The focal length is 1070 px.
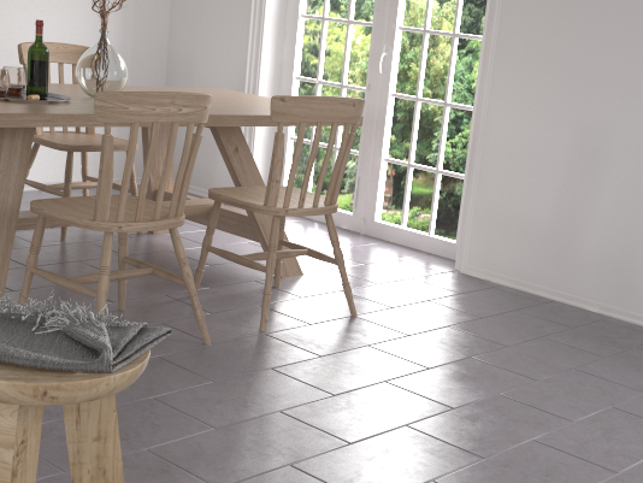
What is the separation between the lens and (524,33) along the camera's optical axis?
16.5ft

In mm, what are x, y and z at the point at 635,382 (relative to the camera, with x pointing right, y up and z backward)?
(1171, -526, -3907)

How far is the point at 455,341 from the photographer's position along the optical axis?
421cm

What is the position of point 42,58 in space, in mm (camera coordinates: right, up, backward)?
(-1085, 714, -4288)

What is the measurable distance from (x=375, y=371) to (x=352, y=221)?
8.12 feet

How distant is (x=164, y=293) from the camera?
4.50 meters

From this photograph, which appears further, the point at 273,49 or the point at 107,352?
the point at 273,49

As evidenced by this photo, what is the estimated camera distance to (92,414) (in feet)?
7.49

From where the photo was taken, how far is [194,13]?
6.66 meters

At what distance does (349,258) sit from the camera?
5.47 meters

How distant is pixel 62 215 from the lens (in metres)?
3.64

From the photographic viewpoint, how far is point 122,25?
6595 millimetres

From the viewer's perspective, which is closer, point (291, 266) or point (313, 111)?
point (313, 111)

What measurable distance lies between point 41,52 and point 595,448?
2594 mm

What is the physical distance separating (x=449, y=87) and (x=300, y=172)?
122 centimetres

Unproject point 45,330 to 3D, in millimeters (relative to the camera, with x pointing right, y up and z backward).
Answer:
(-591, -192, -2333)

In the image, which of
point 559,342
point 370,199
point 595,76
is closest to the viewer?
point 559,342

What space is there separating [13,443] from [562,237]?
11.0ft

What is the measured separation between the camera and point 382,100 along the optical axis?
5935mm

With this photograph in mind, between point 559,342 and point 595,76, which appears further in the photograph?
point 595,76

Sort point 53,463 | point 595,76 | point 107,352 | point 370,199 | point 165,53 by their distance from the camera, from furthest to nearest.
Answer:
point 165,53
point 370,199
point 595,76
point 53,463
point 107,352

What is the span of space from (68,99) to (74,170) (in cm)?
226

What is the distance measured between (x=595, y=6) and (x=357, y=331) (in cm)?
187
